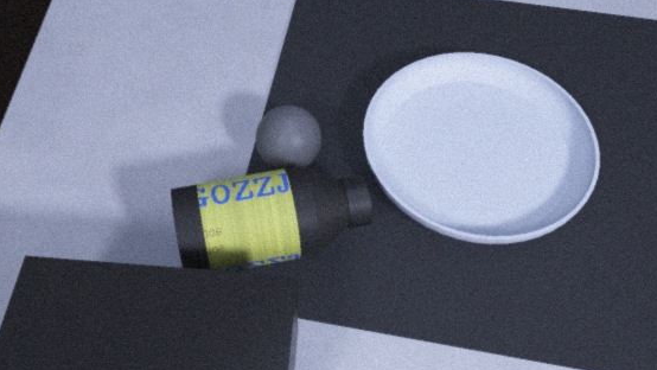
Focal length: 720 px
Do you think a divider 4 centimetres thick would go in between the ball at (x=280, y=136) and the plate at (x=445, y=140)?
no
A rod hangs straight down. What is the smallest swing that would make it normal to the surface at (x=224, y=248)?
59°
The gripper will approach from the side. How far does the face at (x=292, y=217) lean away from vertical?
54°
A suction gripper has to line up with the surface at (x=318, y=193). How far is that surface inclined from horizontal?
33°
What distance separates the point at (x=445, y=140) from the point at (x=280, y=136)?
12 centimetres
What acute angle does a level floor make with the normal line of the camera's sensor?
57°
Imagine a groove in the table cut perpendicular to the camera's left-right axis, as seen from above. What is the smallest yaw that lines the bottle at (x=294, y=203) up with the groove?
74°
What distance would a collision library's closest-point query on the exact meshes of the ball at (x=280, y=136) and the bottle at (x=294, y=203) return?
1 centimetre
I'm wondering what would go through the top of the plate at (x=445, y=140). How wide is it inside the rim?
15 centimetres
